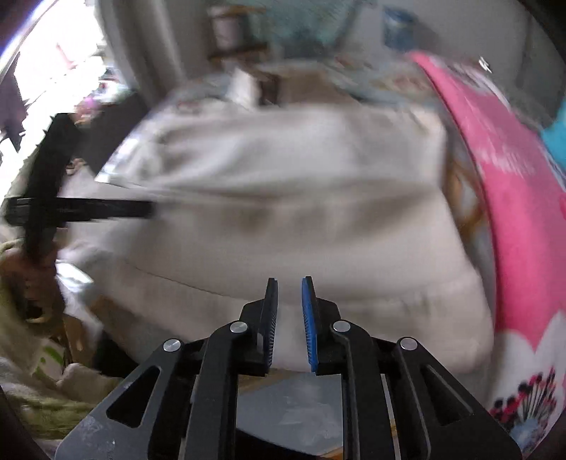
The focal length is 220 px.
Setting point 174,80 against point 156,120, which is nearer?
point 156,120

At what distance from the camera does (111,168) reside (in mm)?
263

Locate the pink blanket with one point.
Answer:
(516, 197)

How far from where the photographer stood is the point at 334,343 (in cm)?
7.2

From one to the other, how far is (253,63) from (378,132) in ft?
6.244

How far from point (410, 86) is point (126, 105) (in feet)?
5.163

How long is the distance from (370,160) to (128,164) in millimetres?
337

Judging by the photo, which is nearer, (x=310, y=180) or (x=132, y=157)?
(x=310, y=180)

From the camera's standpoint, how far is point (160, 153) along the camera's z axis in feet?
0.843

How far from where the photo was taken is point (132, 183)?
0.234 meters

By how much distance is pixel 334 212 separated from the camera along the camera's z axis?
0.172 metres

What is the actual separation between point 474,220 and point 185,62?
1.898 m

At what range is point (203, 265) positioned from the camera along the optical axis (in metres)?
0.163

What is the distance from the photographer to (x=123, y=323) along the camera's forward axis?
136 mm

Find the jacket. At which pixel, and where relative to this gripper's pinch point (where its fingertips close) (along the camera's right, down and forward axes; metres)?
(283, 197), offset (-0.006, -0.066, 0.059)

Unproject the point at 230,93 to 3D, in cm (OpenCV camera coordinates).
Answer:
(-10.3, -24.6, 32.2)

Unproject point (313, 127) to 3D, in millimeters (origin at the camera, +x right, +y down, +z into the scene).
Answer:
(29, -123, 235)

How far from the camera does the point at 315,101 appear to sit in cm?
28.0
